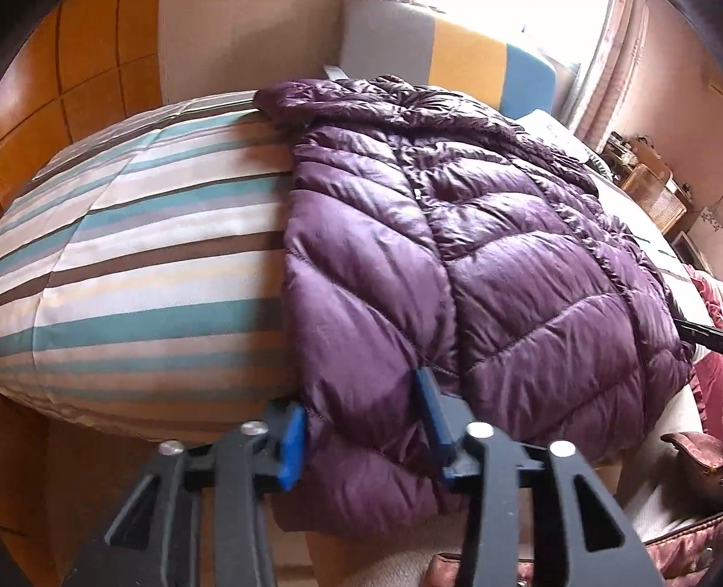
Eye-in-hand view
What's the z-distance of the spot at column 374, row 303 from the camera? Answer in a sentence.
I'd estimate 0.118 meters.
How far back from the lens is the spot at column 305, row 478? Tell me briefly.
Maybe 0.088 meters.
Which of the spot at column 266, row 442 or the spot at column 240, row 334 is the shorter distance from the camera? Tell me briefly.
Looks like the spot at column 266, row 442.
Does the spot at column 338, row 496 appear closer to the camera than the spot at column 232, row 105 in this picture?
Yes.
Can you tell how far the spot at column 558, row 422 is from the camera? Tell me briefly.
Roughly 0.107 meters.
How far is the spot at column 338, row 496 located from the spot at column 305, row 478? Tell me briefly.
0.014 meters or so.
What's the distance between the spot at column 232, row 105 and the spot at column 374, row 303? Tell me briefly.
Around 0.456 meters, point to point.
